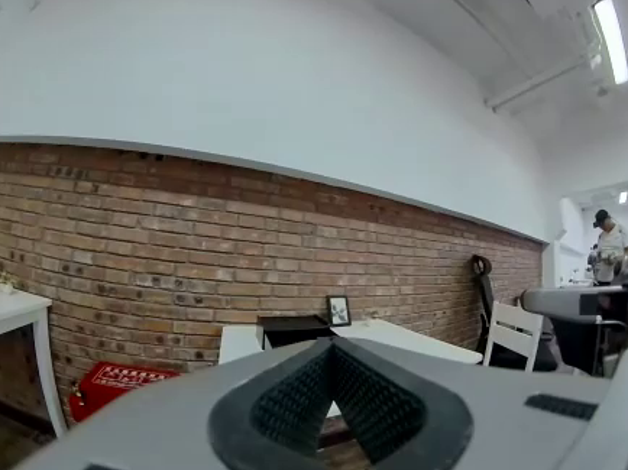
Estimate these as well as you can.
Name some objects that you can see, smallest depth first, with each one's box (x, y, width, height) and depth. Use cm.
black tray: [258, 315, 78, 35], 65.9 cm
white side table: [218, 320, 265, 98], 67.7 cm
small framed picture: [327, 296, 25, 31], 100.6 cm

